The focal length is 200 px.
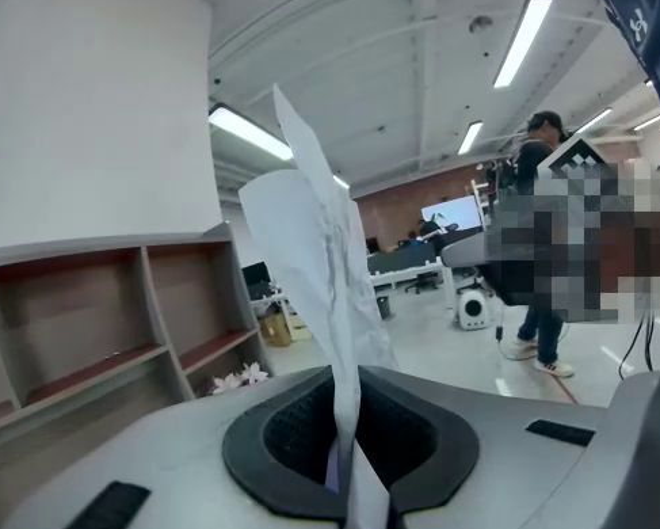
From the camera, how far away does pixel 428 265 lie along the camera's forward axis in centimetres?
221.2

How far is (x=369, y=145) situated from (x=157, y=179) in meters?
3.665

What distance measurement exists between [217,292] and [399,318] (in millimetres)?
2791

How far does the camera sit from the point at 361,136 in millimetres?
2998

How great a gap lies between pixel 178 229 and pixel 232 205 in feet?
13.379

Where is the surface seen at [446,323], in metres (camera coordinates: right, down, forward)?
(1.404, 0.719, 2.213)

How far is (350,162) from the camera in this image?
3905 millimetres

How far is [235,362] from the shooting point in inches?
24.00

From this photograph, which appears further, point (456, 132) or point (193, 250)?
point (456, 132)

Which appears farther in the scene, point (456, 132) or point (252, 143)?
point (456, 132)

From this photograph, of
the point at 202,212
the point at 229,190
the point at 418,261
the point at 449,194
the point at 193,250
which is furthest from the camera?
the point at 449,194

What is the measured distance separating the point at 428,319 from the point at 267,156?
3386mm

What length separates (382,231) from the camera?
5.014 metres

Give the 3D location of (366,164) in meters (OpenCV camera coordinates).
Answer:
(0.789, -2.189, 4.172)

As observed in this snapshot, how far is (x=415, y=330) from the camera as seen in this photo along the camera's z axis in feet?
7.705

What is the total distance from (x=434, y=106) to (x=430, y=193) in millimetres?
2443

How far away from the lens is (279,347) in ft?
9.706

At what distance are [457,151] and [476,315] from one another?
3.930 metres

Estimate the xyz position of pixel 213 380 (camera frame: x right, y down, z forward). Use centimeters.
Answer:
(-35.0, 34.6, 52.2)

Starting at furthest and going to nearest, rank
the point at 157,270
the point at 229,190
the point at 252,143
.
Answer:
the point at 229,190
the point at 252,143
the point at 157,270

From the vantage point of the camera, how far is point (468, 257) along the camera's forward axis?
17.9 cm

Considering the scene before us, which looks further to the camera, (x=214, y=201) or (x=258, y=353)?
(x=214, y=201)

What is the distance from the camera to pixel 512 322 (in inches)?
63.81
